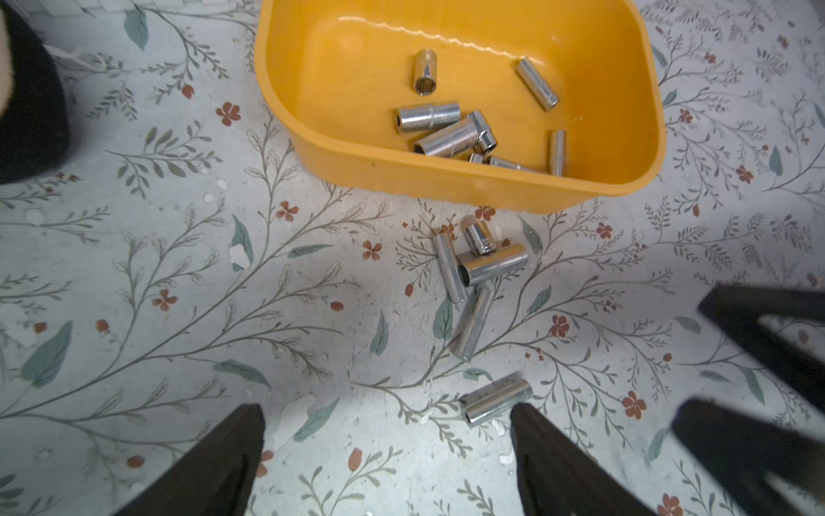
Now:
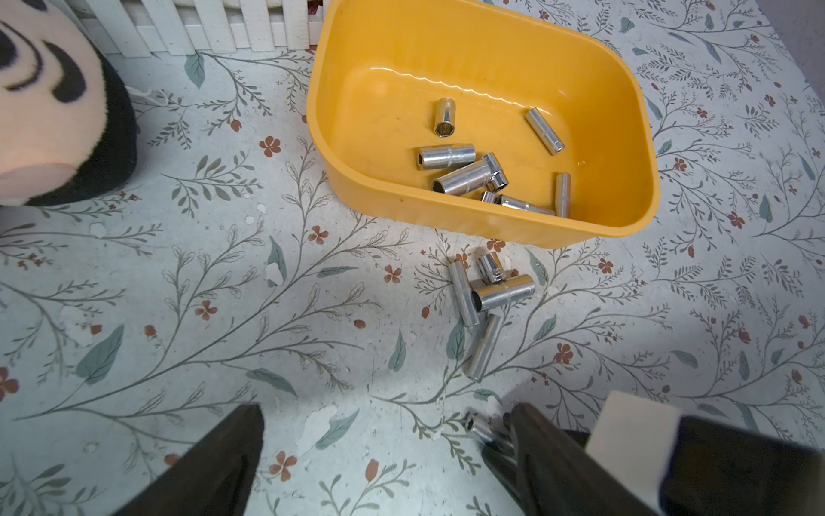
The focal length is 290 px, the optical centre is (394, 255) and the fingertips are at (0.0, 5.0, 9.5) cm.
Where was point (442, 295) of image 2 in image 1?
[427, 270]
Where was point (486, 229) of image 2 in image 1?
[473, 195]
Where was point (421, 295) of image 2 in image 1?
[404, 271]
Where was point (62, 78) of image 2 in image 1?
out of view
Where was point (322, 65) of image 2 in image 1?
[273, 9]
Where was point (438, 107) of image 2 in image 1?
[417, 60]
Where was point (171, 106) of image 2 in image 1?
[110, 72]
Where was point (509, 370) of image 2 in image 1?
[501, 347]
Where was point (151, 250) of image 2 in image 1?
[98, 236]
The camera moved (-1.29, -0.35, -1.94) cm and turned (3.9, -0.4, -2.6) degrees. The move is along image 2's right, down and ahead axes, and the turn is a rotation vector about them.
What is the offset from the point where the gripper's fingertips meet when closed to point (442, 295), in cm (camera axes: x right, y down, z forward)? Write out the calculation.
Same point in image 1: (427, 270)
Lens distortion: small
With the camera's turn undone = (427, 270) rotated by (-3.9, 0.4, 2.6) degrees = (428, 291)
Parallax in x = 428 − 442 = -14 px
Pixels from centre = 428 − 394 = 34 px
Depth = (focal length × move right − pixels from centre × move ahead) / parallax = (290 × (-1.29) − 34 × (-1.94)) / (-14) = (-374.1 − (-65.96)) / (-14) = -308.14 / (-14) = 22.0 cm
Right of the camera ≈ 3.6 cm
Down from the camera ≈ 2.8 cm
Offset = (right, down, depth) − fingertips = (3.6, 2.8, 22.0) − (0.0, 5.0, 9.5) = (3.6, -2.2, 12.5) cm
If I closed now, would that point be between the fingertips? no
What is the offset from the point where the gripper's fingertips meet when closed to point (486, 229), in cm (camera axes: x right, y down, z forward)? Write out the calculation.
Same point in image 1: (473, 195)
Lens distortion: small
With the camera's turn undone = (473, 195) rotated by (-3.9, 0.4, 2.6) degrees = (476, 219)
Parallax in x = 476 − 486 = -10 px
Pixels from centre = 476 − 394 = 82 px
Depth = (focal length × move right − pixels from centre × move ahead) / parallax = (290 × (-1.29) − 82 × (-1.94)) / (-10) = (-374.1 − (-159.08)) / (-10) = -215.02 / (-10) = 21.5 cm
Right of the camera = (x − centre x) × depth / focal length = (486 − 394) × 21.5 / 290 = 6.8 cm
Down from the camera = (y − centre y) × depth / focal length = (229 − 255) × 21.5 / 290 = -1.9 cm
Offset = (right, down, depth) − fingertips = (6.8, -1.9, 21.5) − (0.0, 5.0, 9.5) = (6.8, -6.9, 12.0) cm
If I closed now, would that point be between the fingertips? no
